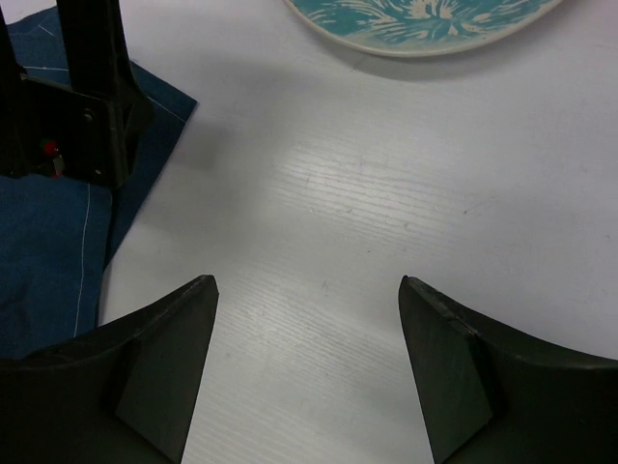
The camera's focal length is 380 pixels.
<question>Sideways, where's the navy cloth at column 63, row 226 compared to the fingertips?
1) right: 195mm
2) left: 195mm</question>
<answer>2</answer>
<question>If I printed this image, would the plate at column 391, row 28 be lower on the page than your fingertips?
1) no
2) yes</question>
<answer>1</answer>
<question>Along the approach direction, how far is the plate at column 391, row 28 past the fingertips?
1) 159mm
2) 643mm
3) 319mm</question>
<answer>1</answer>
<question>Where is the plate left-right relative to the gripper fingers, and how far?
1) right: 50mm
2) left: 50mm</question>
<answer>1</answer>
